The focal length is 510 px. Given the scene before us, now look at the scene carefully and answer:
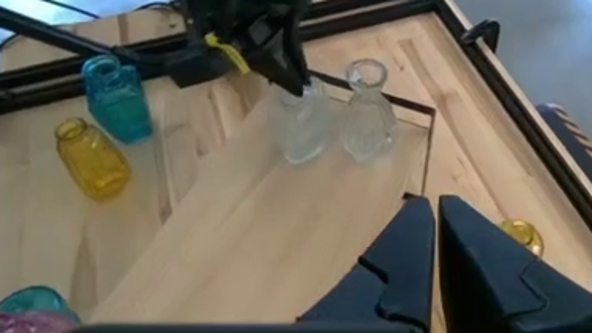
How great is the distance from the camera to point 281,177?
0.531 meters

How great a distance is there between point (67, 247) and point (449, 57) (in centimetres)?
61.0

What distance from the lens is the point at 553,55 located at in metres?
1.943

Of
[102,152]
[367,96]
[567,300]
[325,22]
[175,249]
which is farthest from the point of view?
[325,22]

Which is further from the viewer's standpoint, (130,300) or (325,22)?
(325,22)

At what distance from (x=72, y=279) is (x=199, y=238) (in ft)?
0.793

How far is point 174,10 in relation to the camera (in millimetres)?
949

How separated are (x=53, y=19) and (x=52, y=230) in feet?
1.134

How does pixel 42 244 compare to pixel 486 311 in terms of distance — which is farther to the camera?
pixel 42 244

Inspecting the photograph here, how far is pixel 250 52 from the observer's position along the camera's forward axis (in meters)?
0.420

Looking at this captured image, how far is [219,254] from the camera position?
49.1 cm

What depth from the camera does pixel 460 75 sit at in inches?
30.67

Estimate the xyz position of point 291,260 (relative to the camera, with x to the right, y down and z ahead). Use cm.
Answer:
(-0.2, 8.4, 47.7)

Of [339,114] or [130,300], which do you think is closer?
[130,300]

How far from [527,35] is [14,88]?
1.898 meters

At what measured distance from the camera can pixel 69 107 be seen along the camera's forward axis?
0.833 metres

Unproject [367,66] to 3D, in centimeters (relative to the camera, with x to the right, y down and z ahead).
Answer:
(6.7, -9.2, 45.8)

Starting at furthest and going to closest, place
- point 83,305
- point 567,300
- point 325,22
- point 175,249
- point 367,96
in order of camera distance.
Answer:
point 325,22
point 83,305
point 175,249
point 367,96
point 567,300

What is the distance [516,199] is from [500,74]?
22.2cm

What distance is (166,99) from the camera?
823mm

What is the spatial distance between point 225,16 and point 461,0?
2087mm

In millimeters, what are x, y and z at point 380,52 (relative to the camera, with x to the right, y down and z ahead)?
(142, -191, 831)

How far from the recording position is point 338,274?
463 millimetres
